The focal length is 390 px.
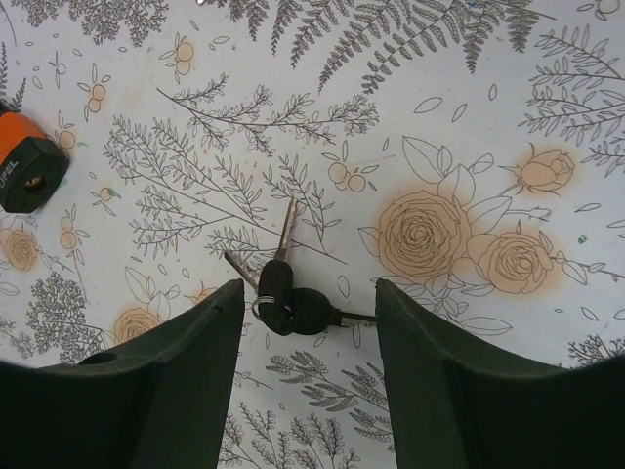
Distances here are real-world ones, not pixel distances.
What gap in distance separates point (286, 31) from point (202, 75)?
0.05m

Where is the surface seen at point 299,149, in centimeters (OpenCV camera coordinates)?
(-0.7, -4.3, 18.7)

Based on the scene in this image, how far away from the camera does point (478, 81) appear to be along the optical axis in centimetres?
16.1

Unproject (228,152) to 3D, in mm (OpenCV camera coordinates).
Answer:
(-44, -44, 198)

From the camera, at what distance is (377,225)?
179mm

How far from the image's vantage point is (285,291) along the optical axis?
180mm

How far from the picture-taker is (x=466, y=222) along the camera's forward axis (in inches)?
6.59

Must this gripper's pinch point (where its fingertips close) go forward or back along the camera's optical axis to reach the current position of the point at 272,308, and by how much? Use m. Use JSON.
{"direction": "forward", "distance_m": 0.034}

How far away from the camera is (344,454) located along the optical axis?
0.20 m

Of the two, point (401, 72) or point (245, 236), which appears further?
point (245, 236)

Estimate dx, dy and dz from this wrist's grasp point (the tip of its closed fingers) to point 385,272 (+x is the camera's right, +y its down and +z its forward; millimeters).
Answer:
(35, -4, 31)

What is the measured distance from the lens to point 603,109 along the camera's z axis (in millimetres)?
148

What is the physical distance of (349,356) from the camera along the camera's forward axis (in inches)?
7.44

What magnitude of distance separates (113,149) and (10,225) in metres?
0.10

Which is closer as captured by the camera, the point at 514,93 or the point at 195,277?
the point at 514,93

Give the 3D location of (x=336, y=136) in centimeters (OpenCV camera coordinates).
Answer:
(1.1, -4.8, 18.1)

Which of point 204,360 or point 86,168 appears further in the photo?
point 86,168

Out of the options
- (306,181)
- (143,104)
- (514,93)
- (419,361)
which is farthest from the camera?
(143,104)

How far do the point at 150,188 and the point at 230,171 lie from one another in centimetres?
5.1

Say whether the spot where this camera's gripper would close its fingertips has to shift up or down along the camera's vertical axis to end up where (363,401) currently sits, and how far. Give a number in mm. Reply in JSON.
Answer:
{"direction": "down", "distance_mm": 61}

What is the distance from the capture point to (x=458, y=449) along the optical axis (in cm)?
6.7

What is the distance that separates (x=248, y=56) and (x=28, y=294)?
0.21 meters

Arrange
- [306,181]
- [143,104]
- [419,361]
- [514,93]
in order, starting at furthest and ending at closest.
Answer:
[143,104]
[306,181]
[514,93]
[419,361]

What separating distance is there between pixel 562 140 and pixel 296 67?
0.395 ft

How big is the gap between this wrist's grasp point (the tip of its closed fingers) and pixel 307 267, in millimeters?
42

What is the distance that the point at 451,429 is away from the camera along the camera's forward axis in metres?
0.07

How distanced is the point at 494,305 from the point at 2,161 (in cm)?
27.0
